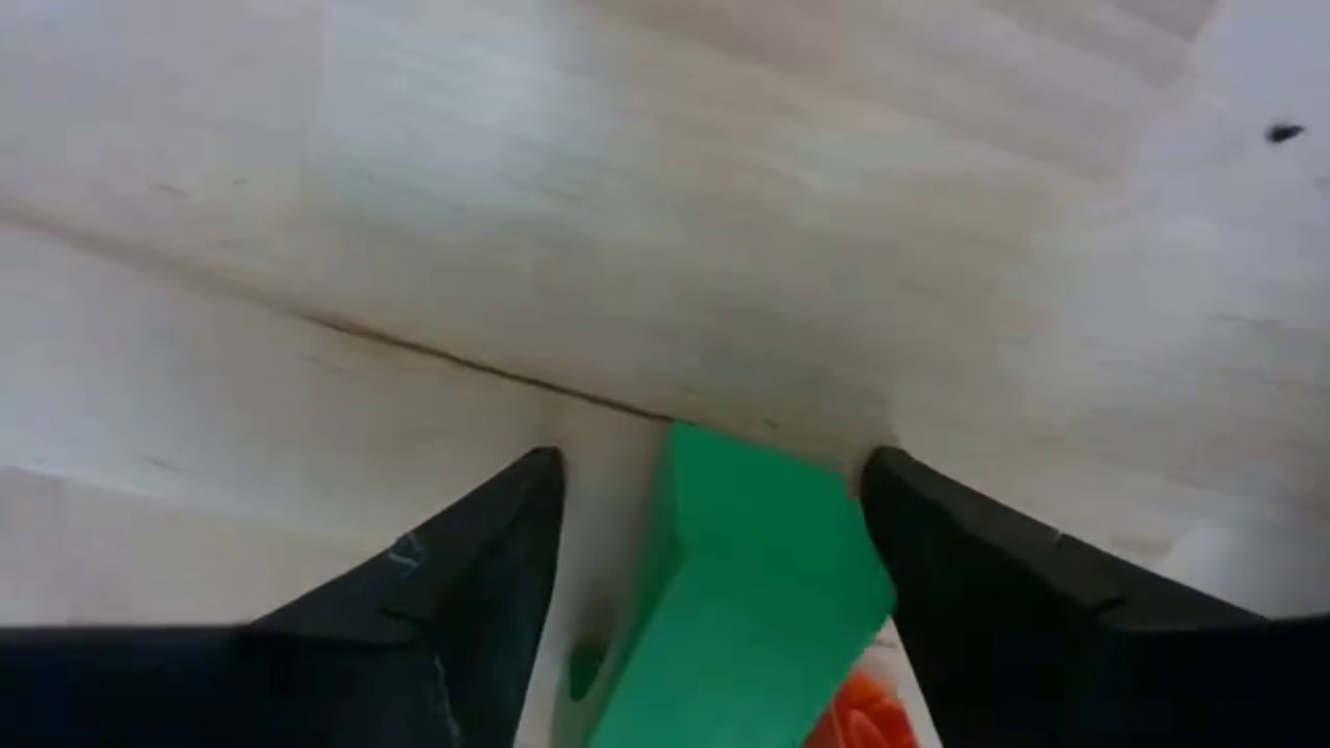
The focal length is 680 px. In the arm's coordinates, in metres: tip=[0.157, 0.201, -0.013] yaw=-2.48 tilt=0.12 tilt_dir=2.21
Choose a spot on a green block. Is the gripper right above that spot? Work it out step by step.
Green block: at (763, 605)
Where the gripper would land: (725, 483)
Offset right in the image ≈ 0.002 m
Offset up in the image ≈ 0.006 m (measured parallel to the ground, though from here the point appears below the landing spot)
Image right, in the arm's axes = (cos(yaw), sin(yaw)) = (cos(-2.48), sin(-2.48)) = (-0.789, -0.614)
Image up, in the arm's axes = (-sin(yaw), cos(yaw)) = (0.614, -0.789)
Move = offset right × image right + offset up × image up = 0.002 × (-0.789, -0.614) + 0.006 × (0.614, -0.789) = (0.002, -0.006) m
Target = tip + move = (0.157, 0.201) + (0.002, -0.006) = (0.159, 0.195) m
Distance to move = √(0.002² + (-0.006)²) = 0.006 m
Lined up (within 0.02 m)? 0.006 < 0.02, so yes
